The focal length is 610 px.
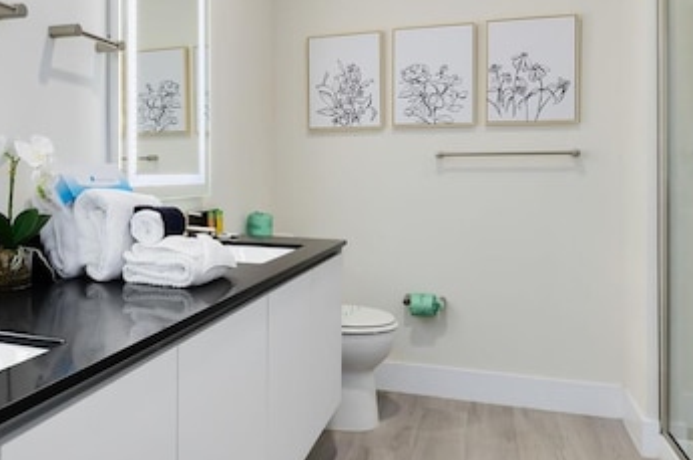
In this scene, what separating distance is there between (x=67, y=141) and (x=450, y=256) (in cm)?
190

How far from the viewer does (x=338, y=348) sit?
222 cm

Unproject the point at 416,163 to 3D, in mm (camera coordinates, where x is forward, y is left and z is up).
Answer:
(2967, -324, 325)

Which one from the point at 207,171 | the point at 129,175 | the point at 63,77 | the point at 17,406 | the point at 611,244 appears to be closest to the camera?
the point at 17,406

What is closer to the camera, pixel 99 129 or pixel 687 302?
pixel 99 129

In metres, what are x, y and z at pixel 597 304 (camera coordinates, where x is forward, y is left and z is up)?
(2.88, -1.08, -0.31)

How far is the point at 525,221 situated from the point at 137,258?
1.99 metres

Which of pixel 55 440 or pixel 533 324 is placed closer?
pixel 55 440

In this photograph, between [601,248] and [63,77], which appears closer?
[63,77]

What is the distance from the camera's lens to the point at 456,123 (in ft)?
9.50

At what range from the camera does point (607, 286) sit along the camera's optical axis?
113 inches

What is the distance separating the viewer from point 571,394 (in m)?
2.93

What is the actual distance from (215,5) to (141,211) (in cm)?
132

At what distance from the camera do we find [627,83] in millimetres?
2660

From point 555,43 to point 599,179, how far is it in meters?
0.63

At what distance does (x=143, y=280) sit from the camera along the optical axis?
1.35 m

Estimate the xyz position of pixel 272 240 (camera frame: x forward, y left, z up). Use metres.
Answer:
(2.16, 0.27, -0.03)

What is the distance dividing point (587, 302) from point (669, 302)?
0.45 meters

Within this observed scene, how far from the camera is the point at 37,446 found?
2.40 ft

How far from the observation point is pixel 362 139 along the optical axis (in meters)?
3.02

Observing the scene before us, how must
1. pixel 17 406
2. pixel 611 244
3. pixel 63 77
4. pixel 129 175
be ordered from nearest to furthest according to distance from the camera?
pixel 17 406, pixel 63 77, pixel 129 175, pixel 611 244

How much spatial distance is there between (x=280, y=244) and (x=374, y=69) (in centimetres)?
126

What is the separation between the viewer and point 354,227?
308cm
